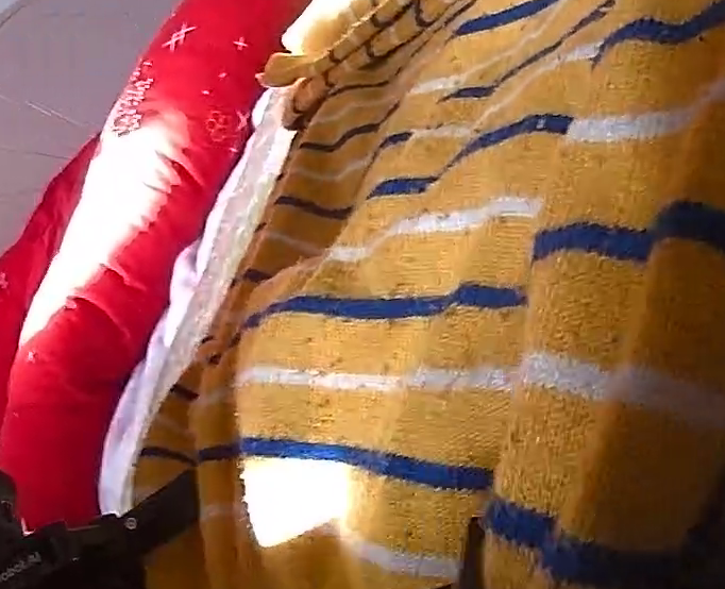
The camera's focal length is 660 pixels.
Operator: Could you estimate how far the surface at column 540, row 560 is from the camera?
A. 2 cm
B. 4 cm
C. 17 cm
D. 8 cm
Robot: D.
Operator: Tell me if the surface at column 119, row 191 is beyond 40 cm from the camera.
A. Yes
B. No
Robot: A.
Operator: Is the surface at column 43, row 393 less than 30 cm away from where the picture was taken?
A. No
B. Yes
Robot: A.
Operator: Is the surface at column 151, row 224 farther from the camera than the surface at column 418, row 515, or is it the other way around?
A. the surface at column 151, row 224
B. the surface at column 418, row 515
Robot: A.
Operator: If I'm looking through this camera, how far away is the surface at column 401, row 386?
A. 14 cm
B. 23 cm
Robot: A.
